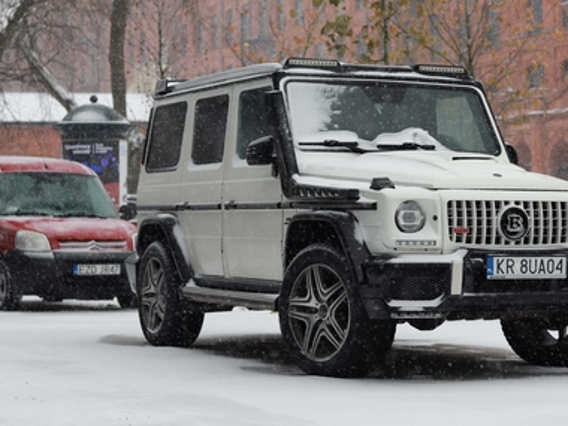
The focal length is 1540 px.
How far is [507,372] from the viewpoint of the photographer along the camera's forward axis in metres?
11.0

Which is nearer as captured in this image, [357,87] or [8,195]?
[357,87]

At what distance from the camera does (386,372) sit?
1100cm

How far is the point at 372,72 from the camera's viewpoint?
11698 millimetres

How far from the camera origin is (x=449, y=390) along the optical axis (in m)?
9.74

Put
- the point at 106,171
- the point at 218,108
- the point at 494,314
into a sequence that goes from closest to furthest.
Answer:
the point at 494,314, the point at 218,108, the point at 106,171

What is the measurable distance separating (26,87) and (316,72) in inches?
1032

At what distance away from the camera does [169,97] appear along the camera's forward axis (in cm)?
1340

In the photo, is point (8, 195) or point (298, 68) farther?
point (8, 195)

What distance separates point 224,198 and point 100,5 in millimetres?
20112

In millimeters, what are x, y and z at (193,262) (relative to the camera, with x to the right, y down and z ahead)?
(-742, 405, 12744)

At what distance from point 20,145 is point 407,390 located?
5041cm

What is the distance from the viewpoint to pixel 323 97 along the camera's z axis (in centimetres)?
1150

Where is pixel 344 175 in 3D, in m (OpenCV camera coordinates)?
(0.42, -0.26, 10.71)

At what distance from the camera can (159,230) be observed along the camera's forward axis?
1336cm

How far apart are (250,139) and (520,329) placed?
2.55 meters

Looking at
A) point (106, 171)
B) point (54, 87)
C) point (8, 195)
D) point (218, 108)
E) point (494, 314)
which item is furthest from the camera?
point (54, 87)

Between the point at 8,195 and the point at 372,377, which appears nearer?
the point at 372,377

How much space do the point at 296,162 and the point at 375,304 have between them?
1.55 m

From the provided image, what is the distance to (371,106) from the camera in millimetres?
11571

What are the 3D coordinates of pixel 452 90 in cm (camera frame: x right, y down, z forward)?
(131, -96, 1201)

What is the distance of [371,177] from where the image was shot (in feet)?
34.5

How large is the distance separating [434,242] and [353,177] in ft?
2.86
